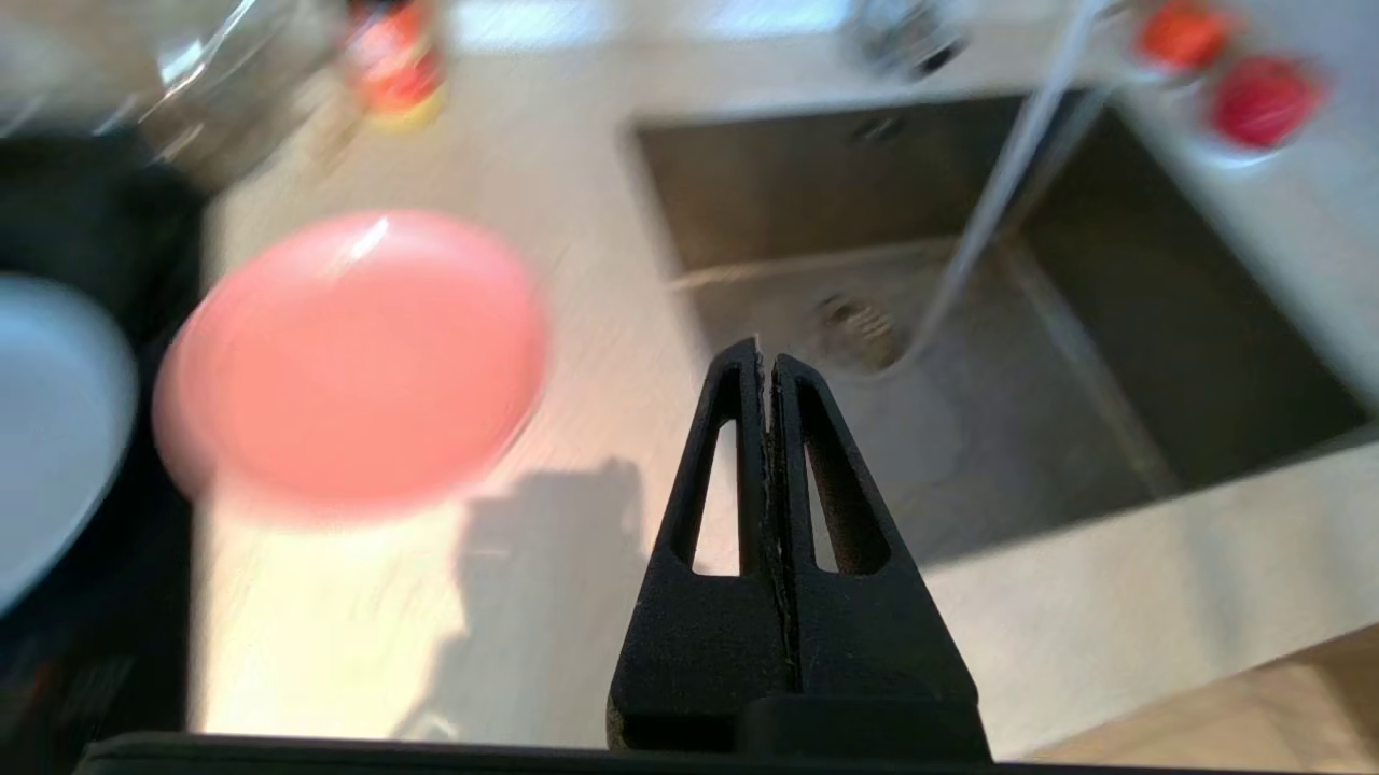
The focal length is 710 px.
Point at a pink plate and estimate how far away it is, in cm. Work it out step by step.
Location: (351, 375)
Edges: (168, 358), (543, 358)
Apparent size = 543 - 168 = 375 px
Real size ~ 19.9 cm
Depth = focal length * real size / apparent size = 710 * 19.9 / 375 = 37.7 cm
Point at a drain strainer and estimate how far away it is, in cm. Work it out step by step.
Location: (864, 340)
Edges: (820, 326), (905, 347)
Apparent size = sqrt((905 - 820)**2 + (347 - 326)**2) = 88 px
Real size ~ 9.2 cm
Depth = focal length * real size / apparent size = 710 * 9.2 / 88 = 74.2 cm
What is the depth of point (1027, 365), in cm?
73.4
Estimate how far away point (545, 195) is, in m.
0.51
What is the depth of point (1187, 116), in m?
0.66
